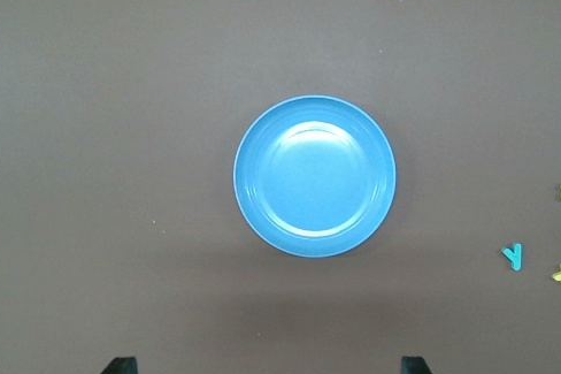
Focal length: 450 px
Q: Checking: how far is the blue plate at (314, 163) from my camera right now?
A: 56.0 cm
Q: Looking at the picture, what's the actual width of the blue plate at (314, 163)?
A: 19.6 cm
